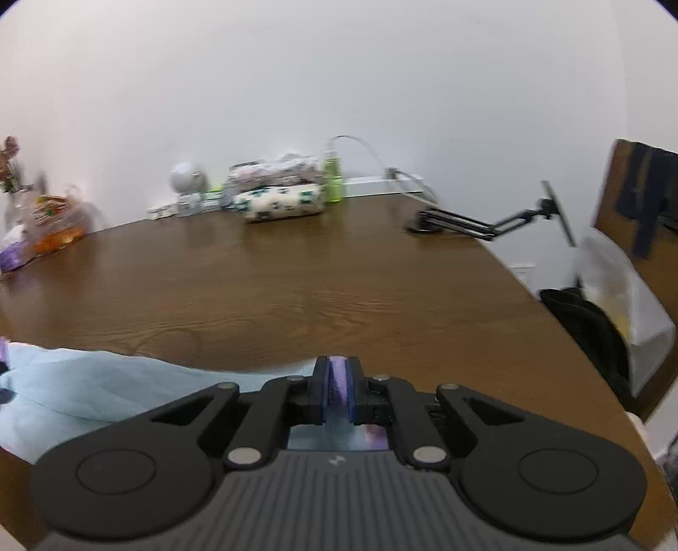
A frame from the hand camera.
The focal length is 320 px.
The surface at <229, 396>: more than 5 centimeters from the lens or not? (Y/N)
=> Y
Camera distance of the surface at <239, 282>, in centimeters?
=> Approximately 34.0 centimeters
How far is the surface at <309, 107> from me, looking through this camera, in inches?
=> Approximately 24.5 inches
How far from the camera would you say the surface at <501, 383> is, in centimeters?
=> Approximately 18.2 centimeters
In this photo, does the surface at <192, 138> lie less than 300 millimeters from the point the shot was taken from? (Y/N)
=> N
